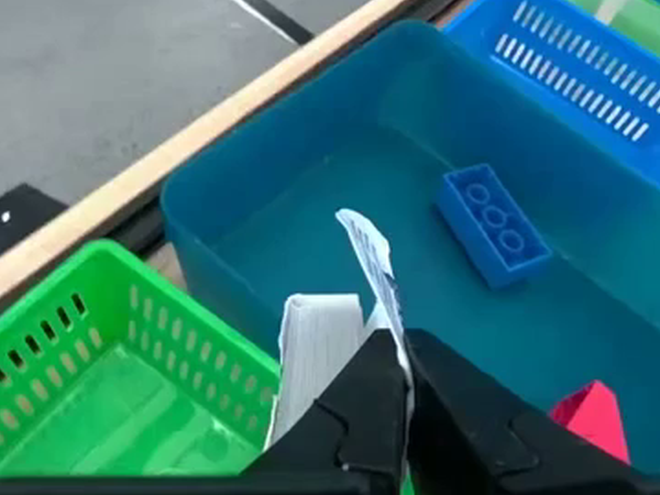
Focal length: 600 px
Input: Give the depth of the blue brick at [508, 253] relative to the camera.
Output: About 30.4 centimeters from the camera.
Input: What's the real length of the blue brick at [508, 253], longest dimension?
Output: It's 6.8 centimeters long.
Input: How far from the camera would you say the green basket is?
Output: It's about 23.9 centimeters away.
